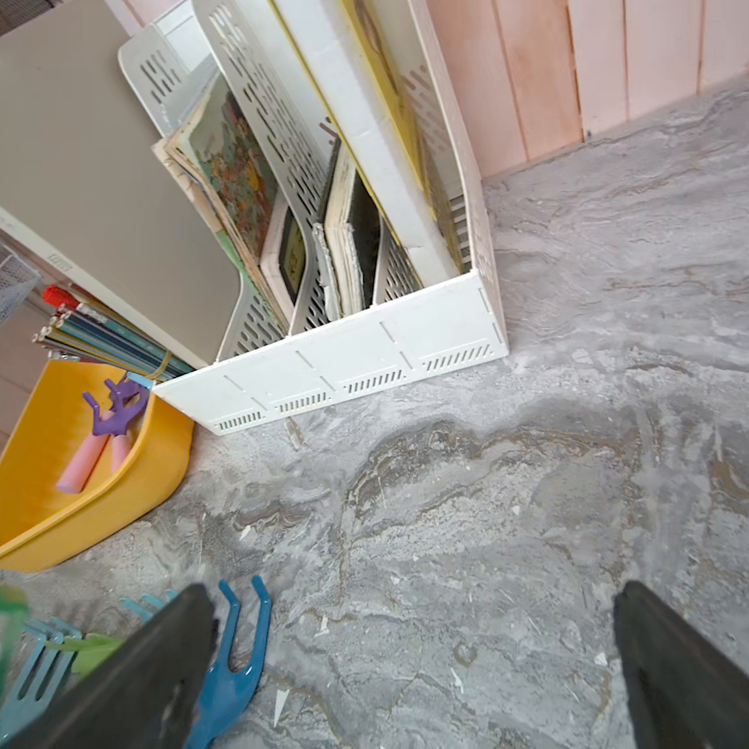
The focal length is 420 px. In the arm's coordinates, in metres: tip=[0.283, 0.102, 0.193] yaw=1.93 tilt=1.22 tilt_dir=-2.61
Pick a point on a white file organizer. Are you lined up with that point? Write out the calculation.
White file organizer: at (435, 331)
Where the gripper would land if lowered straight down: (572, 695)
Error right in the picture ≈ -0.046 m
Error up in the picture ≈ 0.220 m
Picture right, in the arm's axes = (cos(yaw), sin(yaw)) = (cos(1.93), sin(1.93)) = (-0.352, 0.936)
Picture up, in the arm's axes = (-sin(yaw), cos(yaw)) = (-0.936, -0.352)
Move = error right × picture right + error up × picture up = -0.046 × (-0.352, 0.936) + 0.220 × (-0.936, -0.352) = (-0.190, -0.120) m
Target = tip + move = (0.283, 0.102) + (-0.190, -0.120) = (0.093, -0.018) m
Distance to move = √((-0.190)² + (-0.120)²) = 0.225 m
Lined up (within 0.02 m)? 0.225 ≥ 0.02, so no
